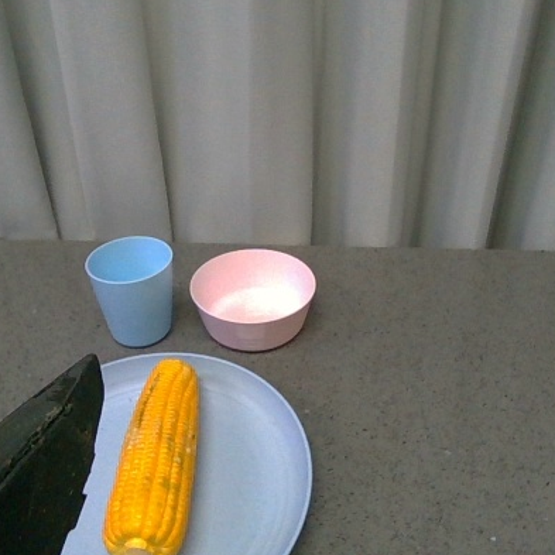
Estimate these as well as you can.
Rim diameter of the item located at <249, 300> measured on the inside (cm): 11
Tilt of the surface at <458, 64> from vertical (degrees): 1
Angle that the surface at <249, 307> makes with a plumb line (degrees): 75
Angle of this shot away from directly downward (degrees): 56
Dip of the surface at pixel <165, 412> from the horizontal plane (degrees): 13
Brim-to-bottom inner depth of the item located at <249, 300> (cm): 4
